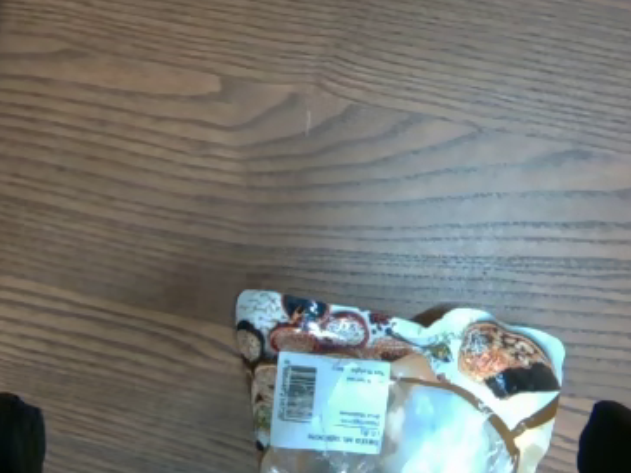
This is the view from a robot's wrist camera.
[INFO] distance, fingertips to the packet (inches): 6
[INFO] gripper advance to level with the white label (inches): 5
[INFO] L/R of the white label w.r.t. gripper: right
